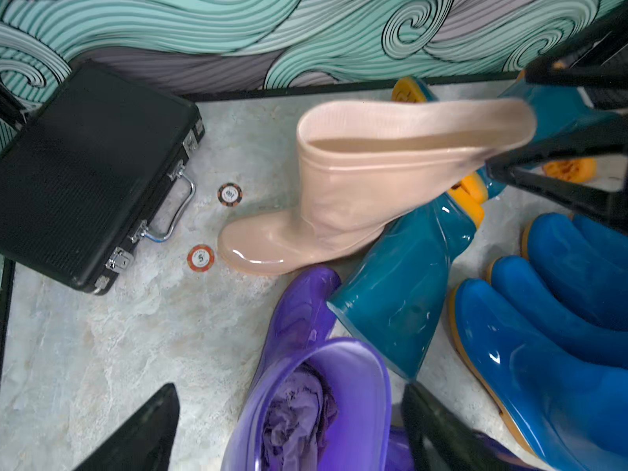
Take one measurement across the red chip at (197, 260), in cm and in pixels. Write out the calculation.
Real size ≈ 4.1 cm
Edge pixels: (190, 268), (210, 248)
Size in pixels = √((210 - 190)² + (268 - 248)²) = 28 px
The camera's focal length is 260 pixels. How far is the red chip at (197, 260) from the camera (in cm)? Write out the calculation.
Depth = focal length × real size / size in pixels = 260 × 4.1 / 28 = 38.1 cm
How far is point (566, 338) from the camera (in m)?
0.346
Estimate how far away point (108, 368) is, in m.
0.358
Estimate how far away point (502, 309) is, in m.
0.373
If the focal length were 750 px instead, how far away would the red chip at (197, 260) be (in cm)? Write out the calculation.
Depth = focal length × real size / size in pixels = 750 × 4.1 / 28 = 109.8 cm
